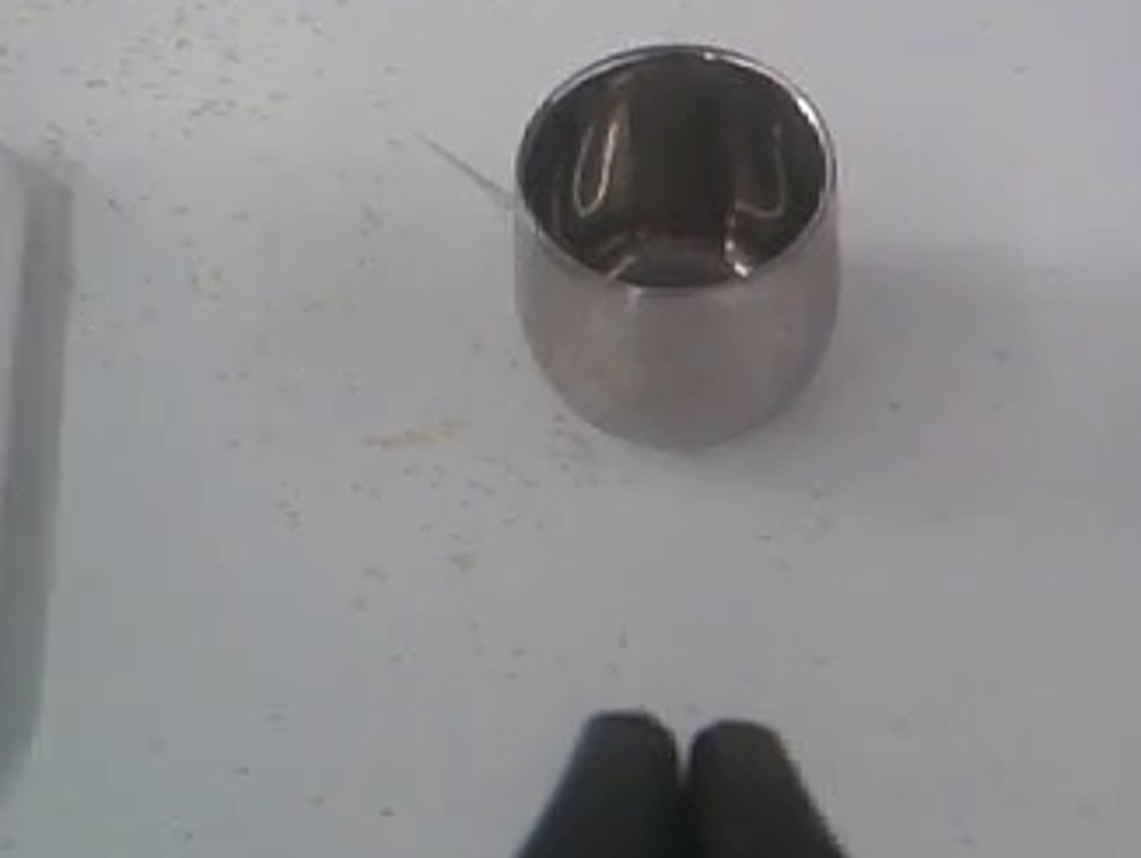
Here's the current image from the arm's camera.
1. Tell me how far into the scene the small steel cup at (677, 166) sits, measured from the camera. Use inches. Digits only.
15.9
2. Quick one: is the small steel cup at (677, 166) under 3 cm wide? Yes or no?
no
